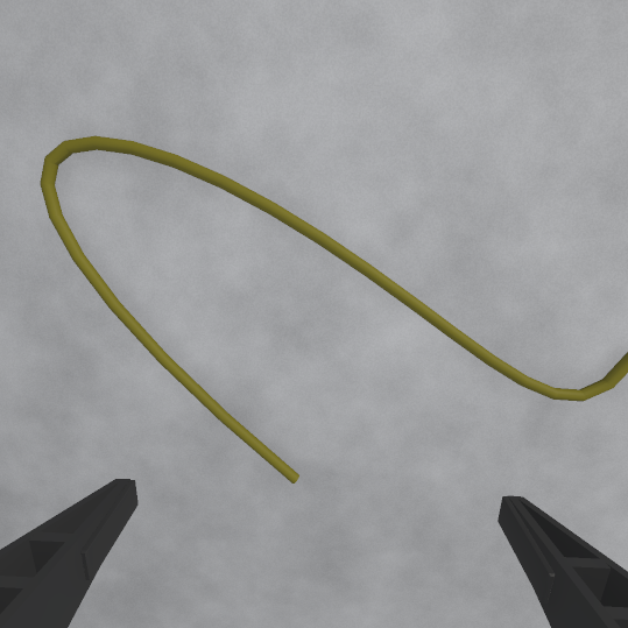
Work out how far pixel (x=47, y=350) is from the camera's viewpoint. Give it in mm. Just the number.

199

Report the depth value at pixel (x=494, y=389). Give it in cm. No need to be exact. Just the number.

19

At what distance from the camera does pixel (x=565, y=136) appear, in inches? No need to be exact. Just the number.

6

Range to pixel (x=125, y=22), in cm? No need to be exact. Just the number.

16

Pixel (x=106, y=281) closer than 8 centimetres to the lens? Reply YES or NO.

NO

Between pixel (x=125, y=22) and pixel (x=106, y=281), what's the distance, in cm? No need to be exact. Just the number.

11

